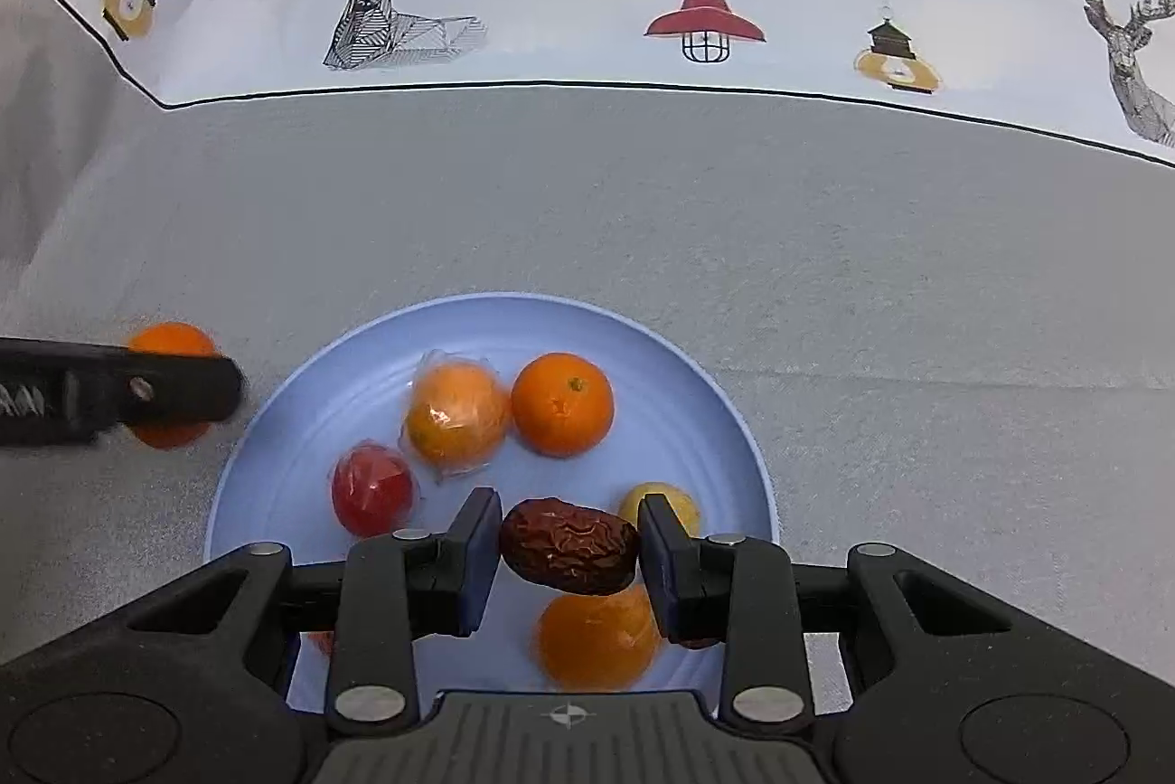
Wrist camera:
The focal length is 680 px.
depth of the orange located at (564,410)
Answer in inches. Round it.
approx. 9 inches
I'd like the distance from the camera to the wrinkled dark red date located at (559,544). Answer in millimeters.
approx. 135 millimeters
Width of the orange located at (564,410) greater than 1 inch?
yep
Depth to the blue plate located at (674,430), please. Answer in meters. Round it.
approx. 0.25 meters
